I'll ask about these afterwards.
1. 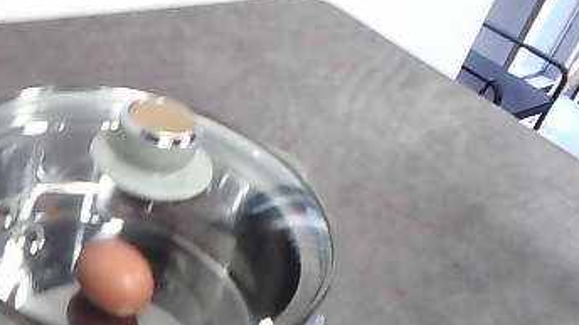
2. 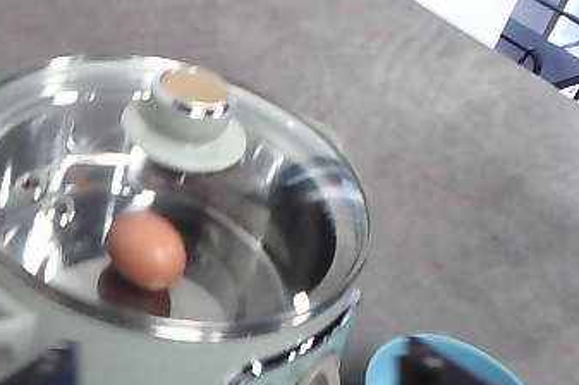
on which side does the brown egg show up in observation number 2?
Left.
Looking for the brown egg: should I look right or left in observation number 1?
Left.
